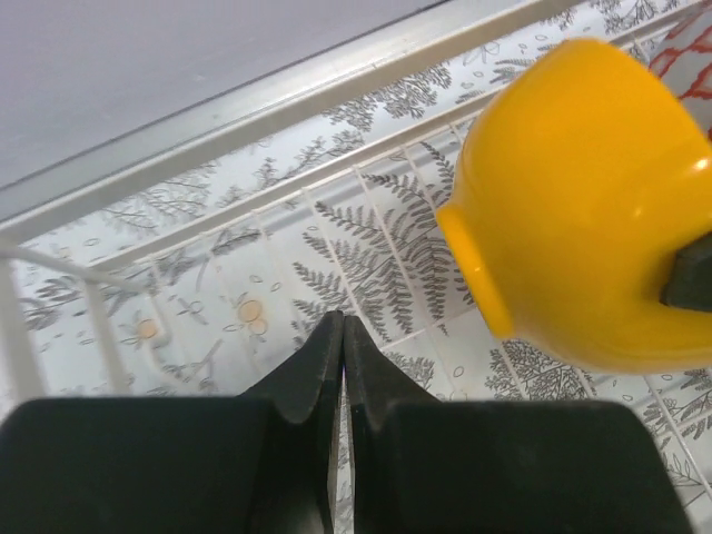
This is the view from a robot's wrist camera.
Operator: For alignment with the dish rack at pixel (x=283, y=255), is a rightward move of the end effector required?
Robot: No
